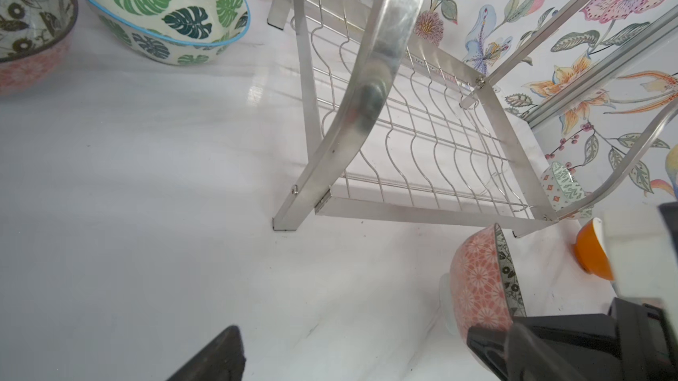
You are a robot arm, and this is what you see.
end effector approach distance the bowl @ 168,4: 23.8cm.
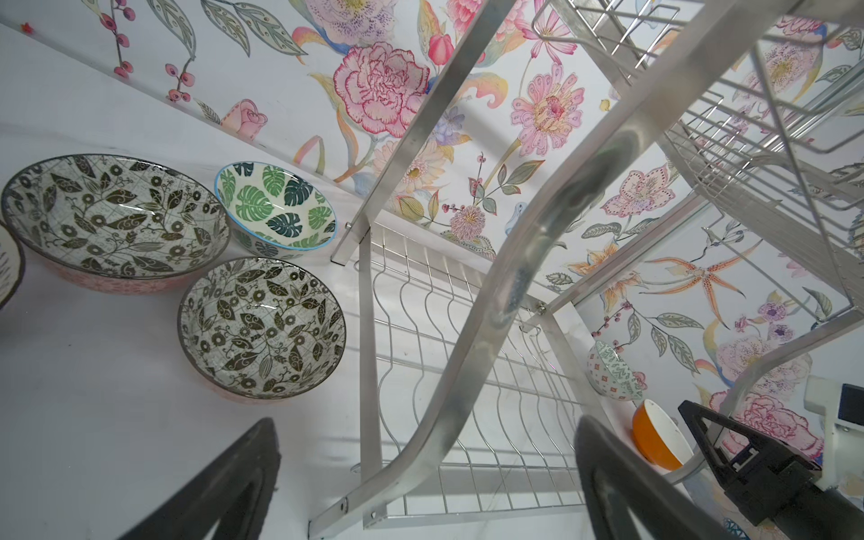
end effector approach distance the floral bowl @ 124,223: 17.7cm.
